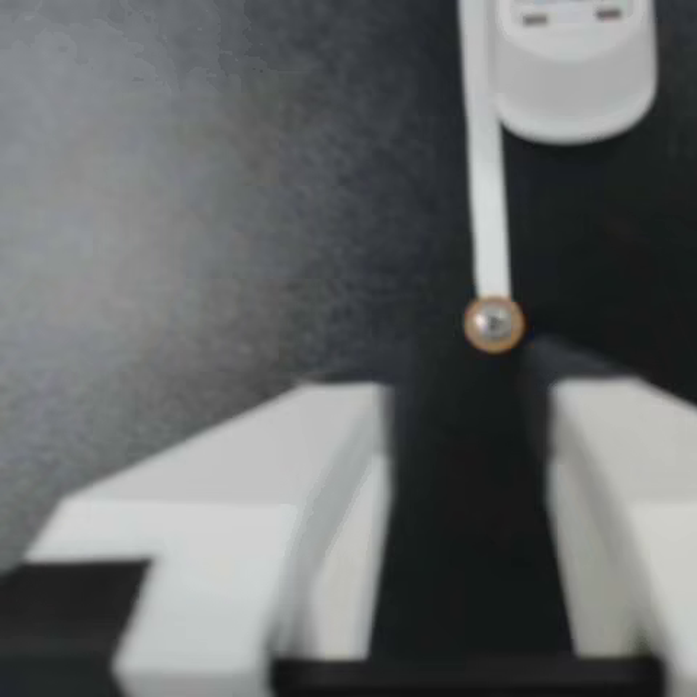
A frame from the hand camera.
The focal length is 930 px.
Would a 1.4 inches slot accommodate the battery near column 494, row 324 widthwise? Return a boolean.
True
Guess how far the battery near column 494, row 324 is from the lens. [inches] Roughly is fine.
9
